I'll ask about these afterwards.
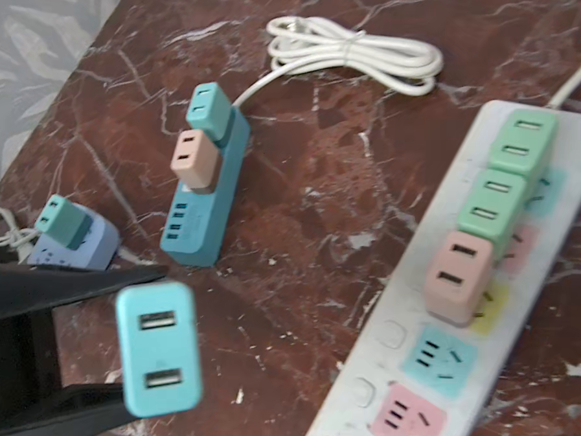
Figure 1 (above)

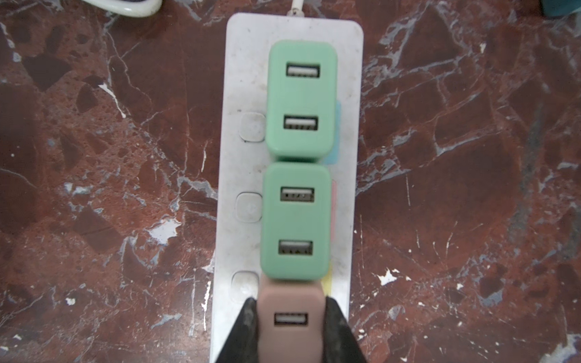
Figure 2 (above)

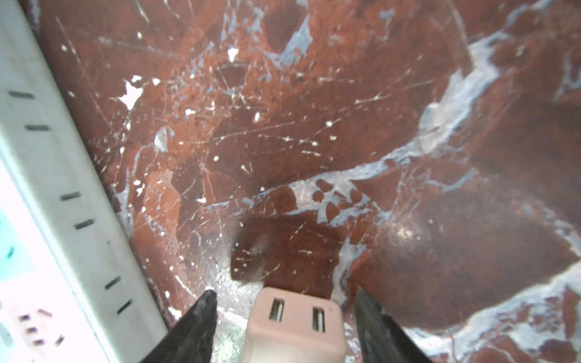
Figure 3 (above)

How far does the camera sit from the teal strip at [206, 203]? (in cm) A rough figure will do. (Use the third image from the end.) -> about 42 cm
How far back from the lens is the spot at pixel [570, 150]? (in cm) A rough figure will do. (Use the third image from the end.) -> about 34 cm
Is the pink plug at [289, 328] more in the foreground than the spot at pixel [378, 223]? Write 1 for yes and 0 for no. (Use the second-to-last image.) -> 1
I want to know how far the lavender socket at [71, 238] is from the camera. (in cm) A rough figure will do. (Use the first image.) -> about 44 cm
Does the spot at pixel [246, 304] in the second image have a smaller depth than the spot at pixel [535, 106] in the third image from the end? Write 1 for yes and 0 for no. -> 1
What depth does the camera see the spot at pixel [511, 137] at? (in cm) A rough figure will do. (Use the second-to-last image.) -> about 16 cm
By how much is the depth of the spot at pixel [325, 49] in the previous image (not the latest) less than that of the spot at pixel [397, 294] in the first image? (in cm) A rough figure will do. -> 24 cm
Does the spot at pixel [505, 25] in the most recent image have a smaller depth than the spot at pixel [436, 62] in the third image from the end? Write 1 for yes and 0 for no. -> 1
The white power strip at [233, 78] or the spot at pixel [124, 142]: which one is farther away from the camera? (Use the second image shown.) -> the spot at pixel [124, 142]
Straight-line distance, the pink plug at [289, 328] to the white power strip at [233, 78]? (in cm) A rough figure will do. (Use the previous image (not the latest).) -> about 12 cm
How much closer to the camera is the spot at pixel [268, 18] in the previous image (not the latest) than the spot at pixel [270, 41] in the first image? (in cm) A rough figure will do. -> 41 cm
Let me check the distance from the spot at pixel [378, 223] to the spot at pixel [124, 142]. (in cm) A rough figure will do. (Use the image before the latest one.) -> about 18 cm
